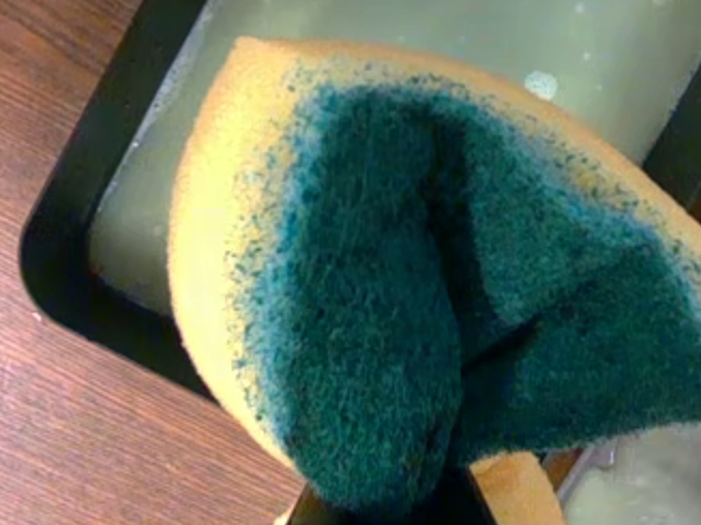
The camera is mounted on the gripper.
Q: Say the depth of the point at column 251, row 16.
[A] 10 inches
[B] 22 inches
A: A
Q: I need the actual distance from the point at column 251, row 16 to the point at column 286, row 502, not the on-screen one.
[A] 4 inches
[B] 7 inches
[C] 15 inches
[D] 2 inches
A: B
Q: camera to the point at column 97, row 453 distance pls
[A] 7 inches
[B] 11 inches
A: B
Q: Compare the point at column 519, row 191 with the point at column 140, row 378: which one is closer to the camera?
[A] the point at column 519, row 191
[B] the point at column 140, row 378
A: A
